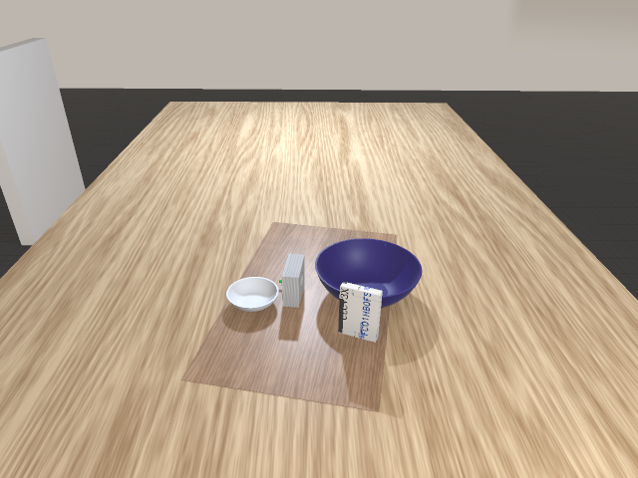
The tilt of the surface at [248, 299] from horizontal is 1°.
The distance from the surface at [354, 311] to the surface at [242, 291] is 21 centimetres.
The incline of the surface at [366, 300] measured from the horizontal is 90°.
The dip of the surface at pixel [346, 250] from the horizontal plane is 64°.
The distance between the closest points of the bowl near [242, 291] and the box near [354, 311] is 11 centimetres.
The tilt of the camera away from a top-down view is 60°.
